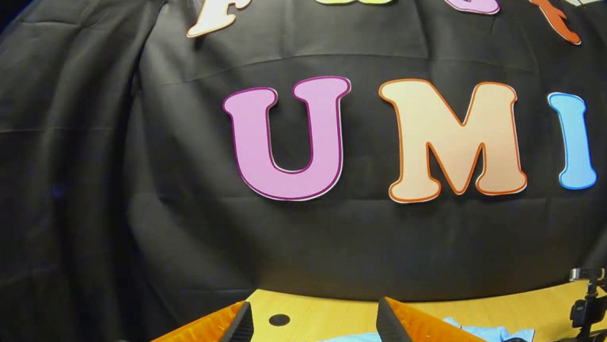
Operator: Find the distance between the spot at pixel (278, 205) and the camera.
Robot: 57.2 cm.
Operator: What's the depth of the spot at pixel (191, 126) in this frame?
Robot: 60.6 cm.
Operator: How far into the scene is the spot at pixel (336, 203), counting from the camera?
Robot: 53.6 cm.
